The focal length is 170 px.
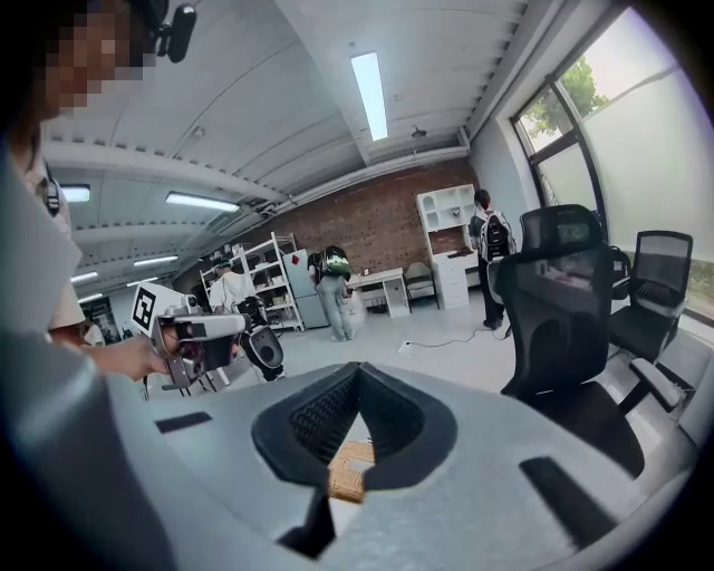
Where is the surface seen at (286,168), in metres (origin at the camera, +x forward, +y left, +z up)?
(2.327, 1.233, 1.837)

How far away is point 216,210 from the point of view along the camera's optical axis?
8.268 feet

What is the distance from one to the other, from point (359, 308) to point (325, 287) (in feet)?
3.27

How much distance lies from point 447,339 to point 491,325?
1.767 ft

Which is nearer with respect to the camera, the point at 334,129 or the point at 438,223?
the point at 334,129

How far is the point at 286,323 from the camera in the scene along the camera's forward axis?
3243 mm

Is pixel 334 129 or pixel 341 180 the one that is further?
pixel 341 180

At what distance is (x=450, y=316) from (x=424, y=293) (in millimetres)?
858

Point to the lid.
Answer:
(347,470)

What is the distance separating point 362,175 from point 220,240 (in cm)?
411.8

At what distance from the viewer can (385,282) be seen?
2797mm

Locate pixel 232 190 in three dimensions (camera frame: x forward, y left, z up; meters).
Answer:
(2.041, 1.990, 1.405)

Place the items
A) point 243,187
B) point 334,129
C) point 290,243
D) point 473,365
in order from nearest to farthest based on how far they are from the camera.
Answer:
1. point 473,365
2. point 334,129
3. point 243,187
4. point 290,243

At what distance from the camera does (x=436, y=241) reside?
9.167ft

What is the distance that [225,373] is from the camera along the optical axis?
1964 millimetres

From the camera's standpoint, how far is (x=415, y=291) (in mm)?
2991

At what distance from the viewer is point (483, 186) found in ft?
7.69

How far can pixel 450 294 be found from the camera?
2.36 m
